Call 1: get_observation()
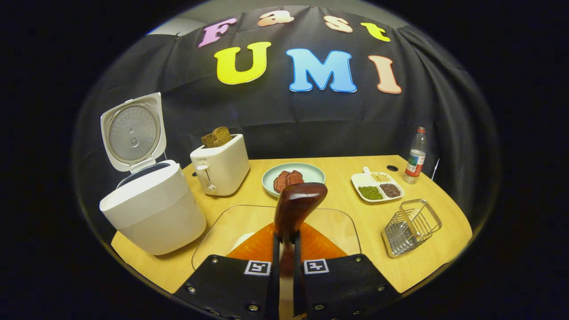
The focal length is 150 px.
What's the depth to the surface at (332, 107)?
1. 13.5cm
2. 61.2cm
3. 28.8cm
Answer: 2. 61.2cm
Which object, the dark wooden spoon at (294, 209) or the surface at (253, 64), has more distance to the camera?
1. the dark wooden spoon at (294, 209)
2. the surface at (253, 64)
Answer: 2. the surface at (253, 64)
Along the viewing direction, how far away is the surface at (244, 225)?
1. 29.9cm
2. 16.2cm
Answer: 1. 29.9cm
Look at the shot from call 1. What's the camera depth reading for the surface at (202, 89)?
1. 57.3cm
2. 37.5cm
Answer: 1. 57.3cm
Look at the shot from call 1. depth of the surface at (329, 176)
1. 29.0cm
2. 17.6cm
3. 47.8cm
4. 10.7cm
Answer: 3. 47.8cm
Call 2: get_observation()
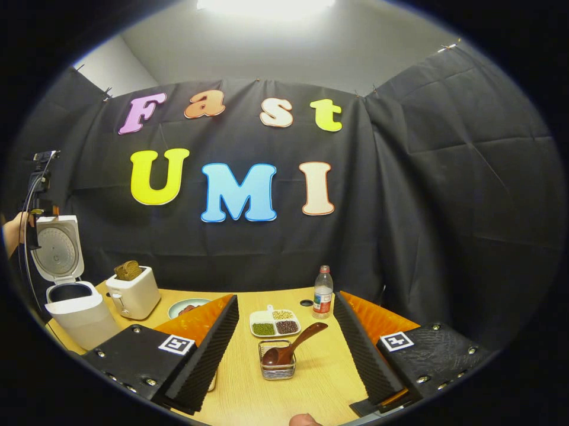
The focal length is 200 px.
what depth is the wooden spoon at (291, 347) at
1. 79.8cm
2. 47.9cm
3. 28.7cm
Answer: 3. 28.7cm
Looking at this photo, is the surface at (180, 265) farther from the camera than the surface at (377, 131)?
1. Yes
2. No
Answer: 2. No
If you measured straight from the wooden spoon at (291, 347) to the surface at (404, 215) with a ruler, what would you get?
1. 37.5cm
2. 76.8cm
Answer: 2. 76.8cm
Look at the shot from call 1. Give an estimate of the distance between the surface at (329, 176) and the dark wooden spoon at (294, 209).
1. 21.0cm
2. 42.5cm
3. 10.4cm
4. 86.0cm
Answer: 2. 42.5cm
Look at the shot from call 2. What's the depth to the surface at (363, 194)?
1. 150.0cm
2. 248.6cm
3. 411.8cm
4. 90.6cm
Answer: 4. 90.6cm
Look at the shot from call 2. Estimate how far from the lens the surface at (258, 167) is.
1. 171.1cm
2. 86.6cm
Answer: 2. 86.6cm
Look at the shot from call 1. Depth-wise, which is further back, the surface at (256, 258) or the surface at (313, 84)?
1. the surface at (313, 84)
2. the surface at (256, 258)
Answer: 1. the surface at (313, 84)
